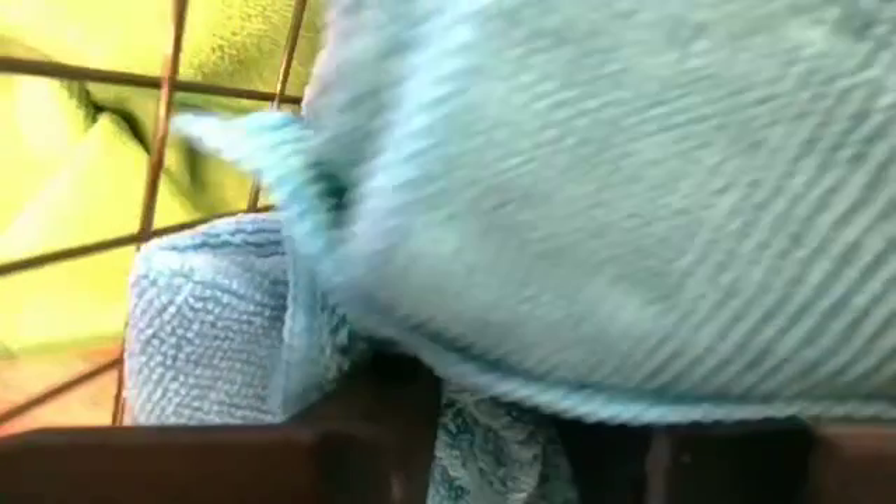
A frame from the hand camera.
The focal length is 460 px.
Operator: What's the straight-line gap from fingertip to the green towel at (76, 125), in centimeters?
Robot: 16.2 centimeters.
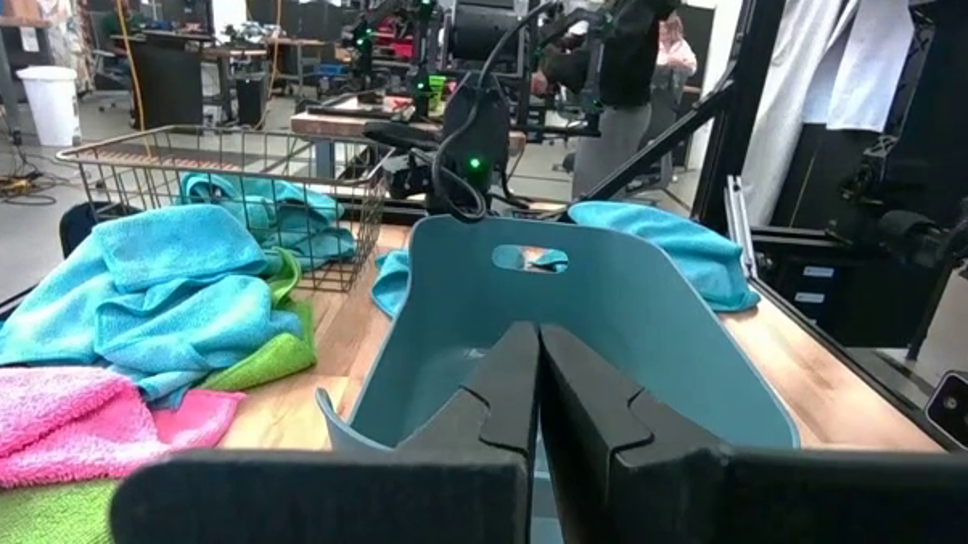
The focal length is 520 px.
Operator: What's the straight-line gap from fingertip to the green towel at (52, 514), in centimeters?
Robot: 25.9 centimeters.
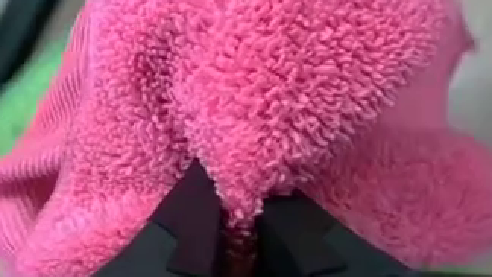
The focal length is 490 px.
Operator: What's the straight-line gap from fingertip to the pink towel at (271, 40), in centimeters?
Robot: 3.7 centimeters.
